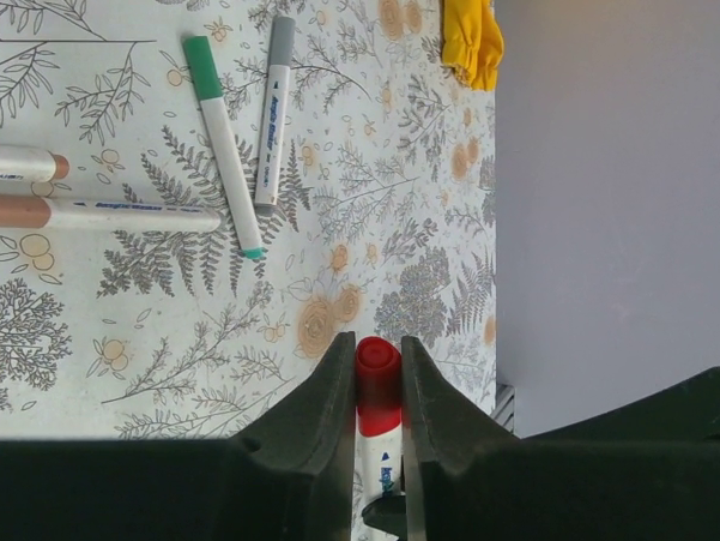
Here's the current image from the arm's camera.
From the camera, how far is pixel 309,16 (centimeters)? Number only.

35.0

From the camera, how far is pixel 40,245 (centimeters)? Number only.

22.3

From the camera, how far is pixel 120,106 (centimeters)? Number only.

24.7

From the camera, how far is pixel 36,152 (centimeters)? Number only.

21.0

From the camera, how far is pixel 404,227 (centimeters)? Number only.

47.3

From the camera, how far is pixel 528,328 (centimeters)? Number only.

74.0

